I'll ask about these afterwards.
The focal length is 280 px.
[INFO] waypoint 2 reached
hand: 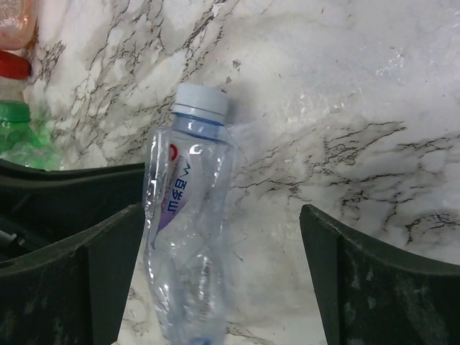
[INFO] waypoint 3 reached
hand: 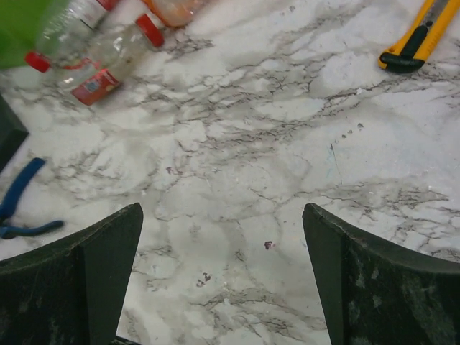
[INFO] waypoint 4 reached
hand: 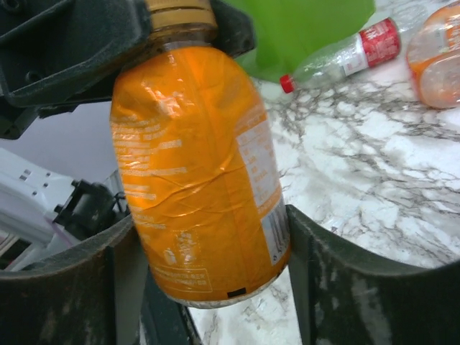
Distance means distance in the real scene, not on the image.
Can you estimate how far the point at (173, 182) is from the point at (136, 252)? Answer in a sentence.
They're about 3.9 centimeters apart.
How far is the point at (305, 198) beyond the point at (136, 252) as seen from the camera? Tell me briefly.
26.7 centimeters.
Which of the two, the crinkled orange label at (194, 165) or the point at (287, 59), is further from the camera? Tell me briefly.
Probably the point at (287, 59).
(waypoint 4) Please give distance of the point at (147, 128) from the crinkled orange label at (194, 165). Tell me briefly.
Approximately 2.0 centimeters.
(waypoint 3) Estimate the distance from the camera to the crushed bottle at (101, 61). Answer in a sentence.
I'd estimate 36.8 centimeters.
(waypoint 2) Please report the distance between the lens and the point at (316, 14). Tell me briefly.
14.5 centimeters, roughly.
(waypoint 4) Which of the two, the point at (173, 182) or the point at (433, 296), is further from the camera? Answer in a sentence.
The farther one is the point at (173, 182).
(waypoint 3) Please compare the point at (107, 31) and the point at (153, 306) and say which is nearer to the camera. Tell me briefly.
The point at (153, 306).
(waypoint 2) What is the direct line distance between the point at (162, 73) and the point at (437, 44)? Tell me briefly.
About 17.1 centimeters.
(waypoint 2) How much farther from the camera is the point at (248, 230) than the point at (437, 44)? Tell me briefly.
Estimated 7.6 centimeters.
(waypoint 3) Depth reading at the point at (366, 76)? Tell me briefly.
29.2 centimeters.
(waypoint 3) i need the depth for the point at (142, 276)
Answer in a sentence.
The point at (142, 276) sits about 34.2 centimeters away.
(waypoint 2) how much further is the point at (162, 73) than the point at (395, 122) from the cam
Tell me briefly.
Around 7.9 centimeters, I think.
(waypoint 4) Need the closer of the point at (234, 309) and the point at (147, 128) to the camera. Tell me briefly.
The point at (147, 128), it seems.
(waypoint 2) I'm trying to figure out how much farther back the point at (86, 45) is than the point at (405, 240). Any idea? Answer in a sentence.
It's 11.8 centimeters deeper.
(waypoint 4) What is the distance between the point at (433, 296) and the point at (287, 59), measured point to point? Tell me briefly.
Roughly 50.1 centimeters in a straight line.
